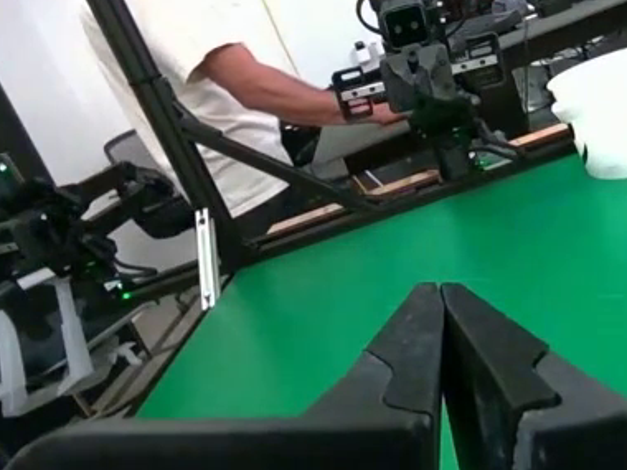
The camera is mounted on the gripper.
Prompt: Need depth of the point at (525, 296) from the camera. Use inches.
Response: 17.4

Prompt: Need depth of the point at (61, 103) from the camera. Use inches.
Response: 120.7

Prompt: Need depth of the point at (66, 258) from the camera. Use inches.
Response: 35.7

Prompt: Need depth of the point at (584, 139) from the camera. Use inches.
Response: 22.6

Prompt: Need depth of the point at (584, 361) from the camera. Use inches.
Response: 13.3

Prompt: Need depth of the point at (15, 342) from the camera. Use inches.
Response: 71.8

